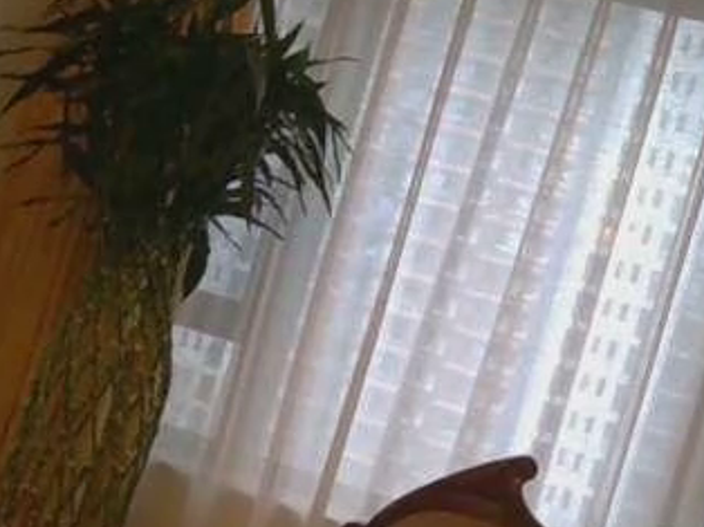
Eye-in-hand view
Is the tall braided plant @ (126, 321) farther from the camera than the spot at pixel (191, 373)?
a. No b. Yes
a.
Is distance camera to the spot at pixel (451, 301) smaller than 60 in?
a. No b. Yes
a.
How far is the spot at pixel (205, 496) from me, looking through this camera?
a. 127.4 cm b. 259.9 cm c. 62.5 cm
b.
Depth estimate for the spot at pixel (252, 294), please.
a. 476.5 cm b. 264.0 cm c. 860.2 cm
b.
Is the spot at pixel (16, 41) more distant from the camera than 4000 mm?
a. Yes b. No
b.
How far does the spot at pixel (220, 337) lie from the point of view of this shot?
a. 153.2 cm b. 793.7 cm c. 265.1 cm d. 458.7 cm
c.
